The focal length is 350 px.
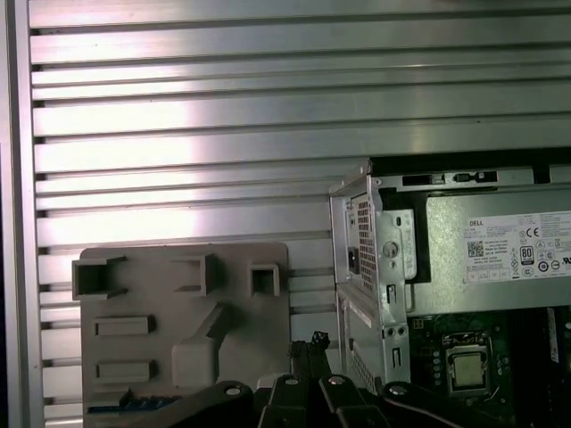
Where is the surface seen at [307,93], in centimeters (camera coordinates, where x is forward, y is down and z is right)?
(38.6, -13.6, 2.4)

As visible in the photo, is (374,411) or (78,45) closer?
(374,411)

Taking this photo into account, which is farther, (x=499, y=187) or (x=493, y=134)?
(x=493, y=134)

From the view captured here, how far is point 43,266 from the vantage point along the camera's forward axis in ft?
1.22

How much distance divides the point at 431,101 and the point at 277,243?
232 mm

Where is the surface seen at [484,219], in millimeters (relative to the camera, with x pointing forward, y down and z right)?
(227, 1, 129)

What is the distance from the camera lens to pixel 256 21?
0.39 m

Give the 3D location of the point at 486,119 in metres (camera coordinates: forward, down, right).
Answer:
(0.391, -0.110, 0.225)

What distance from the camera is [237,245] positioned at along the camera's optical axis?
0.37m

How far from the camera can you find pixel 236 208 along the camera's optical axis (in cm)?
38.0

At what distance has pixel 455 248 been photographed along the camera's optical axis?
22.6 cm

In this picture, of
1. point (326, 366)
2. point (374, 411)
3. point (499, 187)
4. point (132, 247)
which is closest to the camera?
point (374, 411)

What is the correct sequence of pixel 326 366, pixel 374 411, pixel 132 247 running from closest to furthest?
pixel 374 411, pixel 326 366, pixel 132 247

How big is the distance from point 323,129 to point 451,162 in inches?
7.43

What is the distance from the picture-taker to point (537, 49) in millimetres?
395

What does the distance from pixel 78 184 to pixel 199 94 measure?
0.16 meters

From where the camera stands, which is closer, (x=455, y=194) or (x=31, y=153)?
(x=455, y=194)

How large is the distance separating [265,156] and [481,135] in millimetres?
242

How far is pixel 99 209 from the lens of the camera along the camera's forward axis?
1.242 ft

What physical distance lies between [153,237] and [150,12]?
0.808 feet

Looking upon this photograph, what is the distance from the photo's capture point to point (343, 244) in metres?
0.37

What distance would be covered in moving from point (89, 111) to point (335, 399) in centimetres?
39.7

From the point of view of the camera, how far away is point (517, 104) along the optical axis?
0.39 meters
